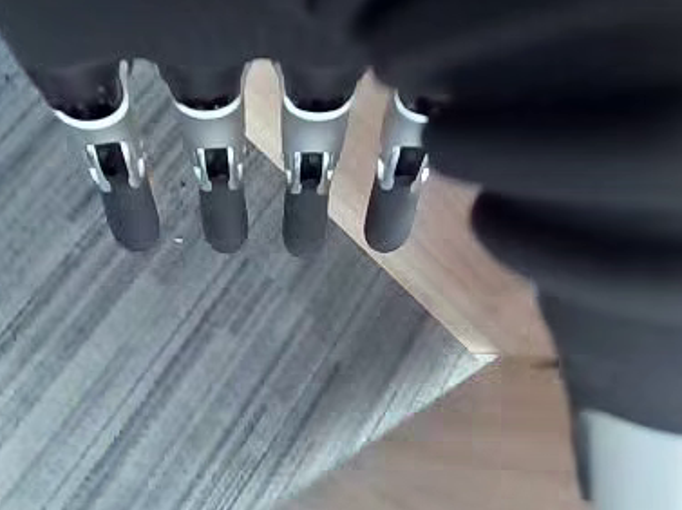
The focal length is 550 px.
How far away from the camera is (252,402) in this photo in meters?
0.645

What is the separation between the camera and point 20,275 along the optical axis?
0.540 meters

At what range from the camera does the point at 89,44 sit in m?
0.082

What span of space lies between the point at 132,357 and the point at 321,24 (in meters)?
0.577

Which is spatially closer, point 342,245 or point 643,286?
point 643,286

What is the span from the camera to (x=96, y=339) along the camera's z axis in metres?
0.566

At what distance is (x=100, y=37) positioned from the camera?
0.263 feet

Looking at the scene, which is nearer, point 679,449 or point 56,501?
point 679,449

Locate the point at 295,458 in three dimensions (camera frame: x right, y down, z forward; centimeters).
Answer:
(-5.6, 25.6, 66.1)

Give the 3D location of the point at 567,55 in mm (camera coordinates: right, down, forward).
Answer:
(19, -17, 54)

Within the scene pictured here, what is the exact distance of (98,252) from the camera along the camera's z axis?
1.920ft

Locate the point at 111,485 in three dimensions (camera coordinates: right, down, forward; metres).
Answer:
(-0.248, 0.248, 0.544)

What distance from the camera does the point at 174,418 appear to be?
1.944 feet

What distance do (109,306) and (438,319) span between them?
1.512 ft

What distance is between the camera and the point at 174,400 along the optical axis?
59.7 centimetres

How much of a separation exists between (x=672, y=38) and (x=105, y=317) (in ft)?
1.981

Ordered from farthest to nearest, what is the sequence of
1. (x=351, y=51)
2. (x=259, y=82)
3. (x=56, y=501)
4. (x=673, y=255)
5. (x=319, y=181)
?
(x=259, y=82)
(x=56, y=501)
(x=319, y=181)
(x=351, y=51)
(x=673, y=255)

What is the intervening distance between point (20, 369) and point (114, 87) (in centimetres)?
51.8

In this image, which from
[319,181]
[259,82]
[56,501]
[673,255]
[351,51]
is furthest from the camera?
[259,82]

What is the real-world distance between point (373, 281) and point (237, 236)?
0.600 m

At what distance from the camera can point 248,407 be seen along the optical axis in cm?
64.2
